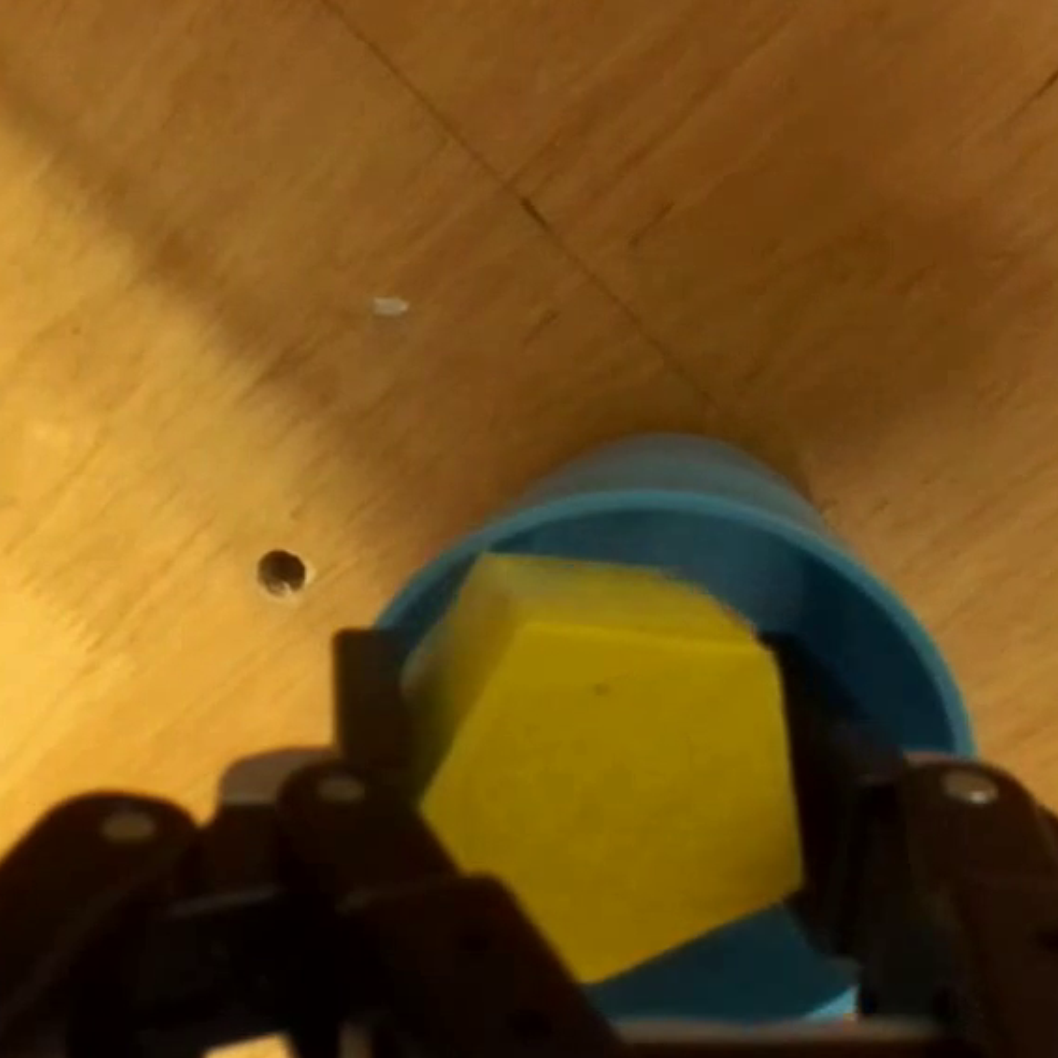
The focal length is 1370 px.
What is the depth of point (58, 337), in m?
0.25
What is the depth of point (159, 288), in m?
0.24
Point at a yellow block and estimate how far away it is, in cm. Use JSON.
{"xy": [597, 686], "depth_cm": 14.0}
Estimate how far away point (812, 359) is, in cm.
22.4
